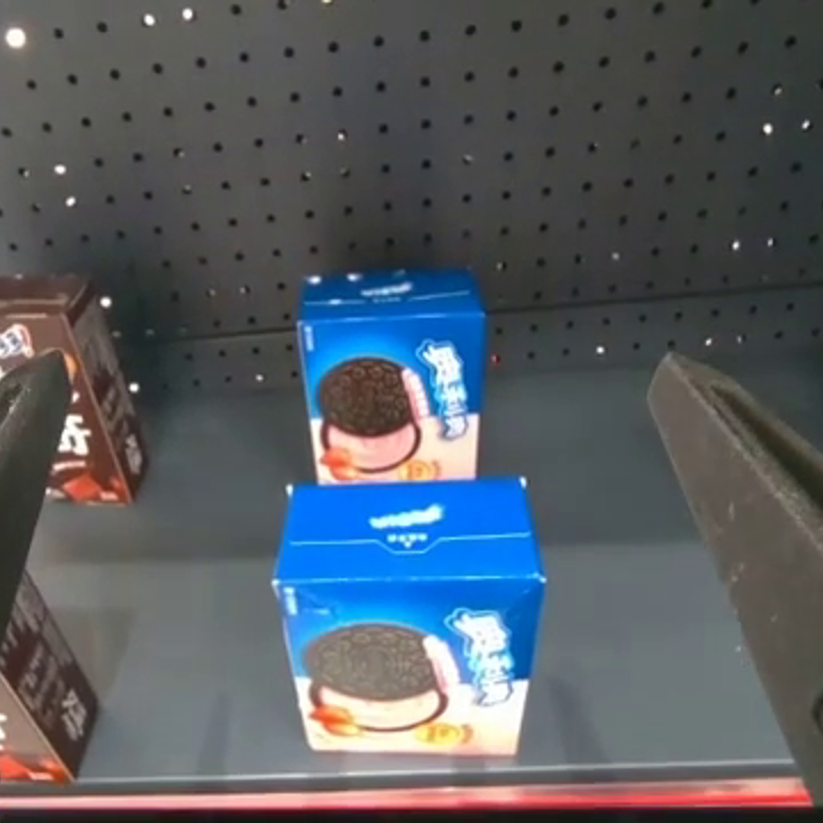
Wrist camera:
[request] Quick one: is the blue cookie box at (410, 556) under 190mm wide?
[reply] yes
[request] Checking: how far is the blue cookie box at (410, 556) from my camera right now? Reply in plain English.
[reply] Around 264mm.
